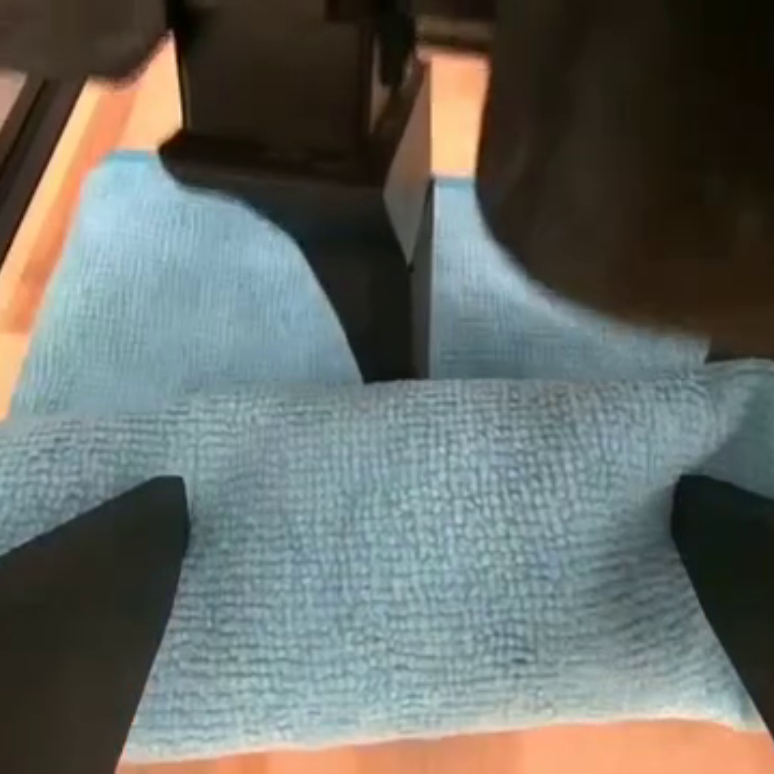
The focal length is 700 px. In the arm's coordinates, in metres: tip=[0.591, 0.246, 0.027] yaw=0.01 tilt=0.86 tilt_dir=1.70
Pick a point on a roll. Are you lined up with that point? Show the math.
Roll: at (433, 517)
Where the gripper would land if lowered straight down: (457, 513)
Gap right in the picture ~ -0.004 m
Gap up in the picture ~ -0.001 m
Picture right, in the arm's axes = (cos(yaw), sin(yaw)) = (cos(0.01), sin(0.01)) = (1.000, 0.010)
Picture up, in the arm's axes = (-sin(yaw), cos(yaw)) = (-0.010, 1.000)
Move = gap right * picture right + gap up * picture up = -0.004 * (1.000, 0.010) + (-0.001) * (-0.010, 1.000) = (-0.004, -0.001) m
Target = tip + move = (0.591, 0.246) + (-0.004, -0.001) = (0.587, 0.245) m
Distance to move = sqrt((-0.004)**2 + (-0.001)**2) = 0.004 m
Lined up (within 0.02 m)? 0.004 < 0.02, so yes
